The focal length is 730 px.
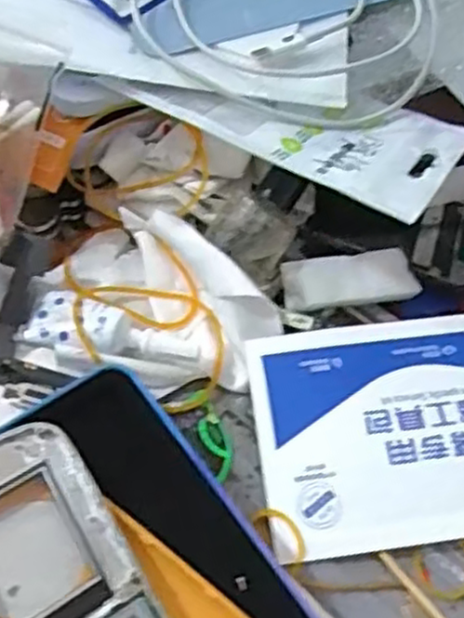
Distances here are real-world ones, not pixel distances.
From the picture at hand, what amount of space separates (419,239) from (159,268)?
122 mm

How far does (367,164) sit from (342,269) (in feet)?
0.169

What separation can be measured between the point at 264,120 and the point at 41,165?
9.8cm

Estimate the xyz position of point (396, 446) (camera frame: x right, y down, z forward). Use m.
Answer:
(0.062, 0.050, 0.281)

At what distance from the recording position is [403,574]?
0.887 feet

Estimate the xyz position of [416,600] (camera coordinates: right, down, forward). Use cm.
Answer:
(6.3, 9.9, 26.6)

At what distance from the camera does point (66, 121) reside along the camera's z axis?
309mm

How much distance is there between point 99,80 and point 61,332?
0.108 metres

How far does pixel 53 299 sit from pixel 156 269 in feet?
0.152

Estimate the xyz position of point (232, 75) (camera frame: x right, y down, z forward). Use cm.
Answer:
(0.0, -10.1, 30.3)

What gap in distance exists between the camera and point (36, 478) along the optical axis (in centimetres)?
24.8

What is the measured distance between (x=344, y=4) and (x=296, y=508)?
0.227 metres

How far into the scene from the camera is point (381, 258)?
1.032ft

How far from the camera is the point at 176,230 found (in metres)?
0.301

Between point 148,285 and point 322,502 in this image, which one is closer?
point 322,502

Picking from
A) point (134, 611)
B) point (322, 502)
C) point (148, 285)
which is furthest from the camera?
point (148, 285)

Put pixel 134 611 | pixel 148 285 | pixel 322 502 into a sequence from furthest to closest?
pixel 148 285 → pixel 322 502 → pixel 134 611

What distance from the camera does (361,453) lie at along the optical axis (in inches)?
11.02

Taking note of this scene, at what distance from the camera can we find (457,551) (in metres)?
0.277

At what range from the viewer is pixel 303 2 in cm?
33.1

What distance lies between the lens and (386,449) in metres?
0.281

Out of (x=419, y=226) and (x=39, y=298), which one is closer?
(x=39, y=298)

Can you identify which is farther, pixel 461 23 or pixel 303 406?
pixel 461 23
